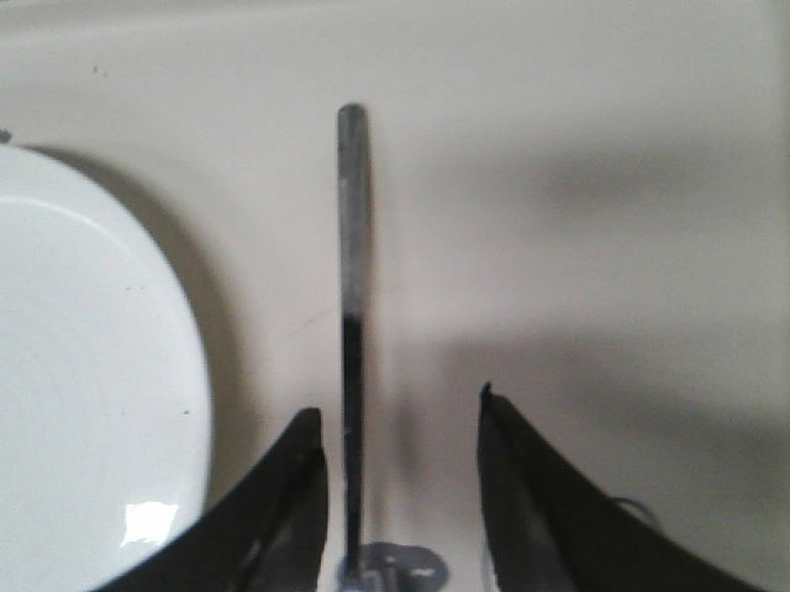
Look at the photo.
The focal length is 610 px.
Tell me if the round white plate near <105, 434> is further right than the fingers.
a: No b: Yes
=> a
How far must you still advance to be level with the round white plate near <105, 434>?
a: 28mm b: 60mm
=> b
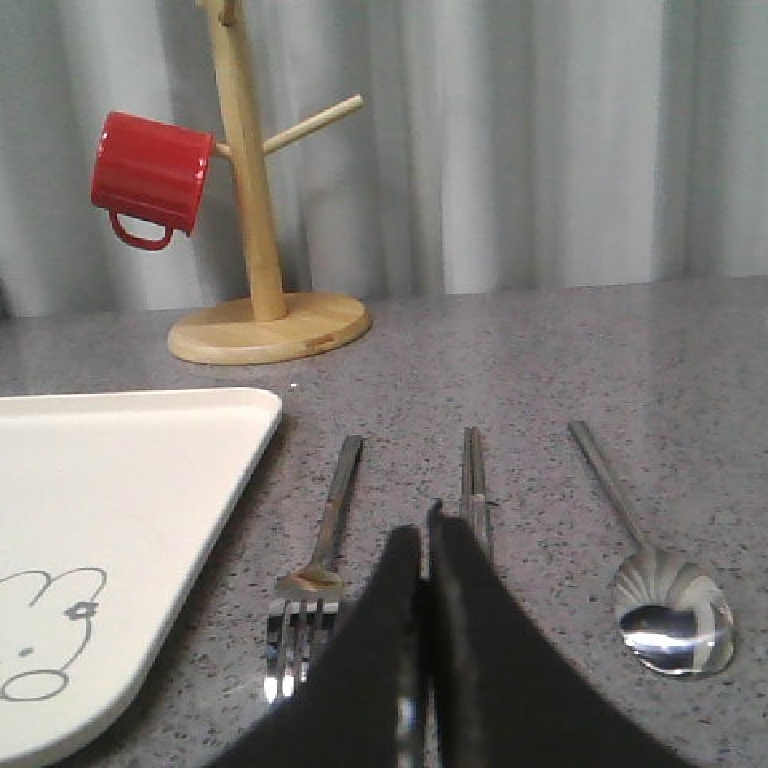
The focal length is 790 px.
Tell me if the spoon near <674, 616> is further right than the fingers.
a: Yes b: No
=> a
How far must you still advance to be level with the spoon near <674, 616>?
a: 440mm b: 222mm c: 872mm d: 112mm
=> d
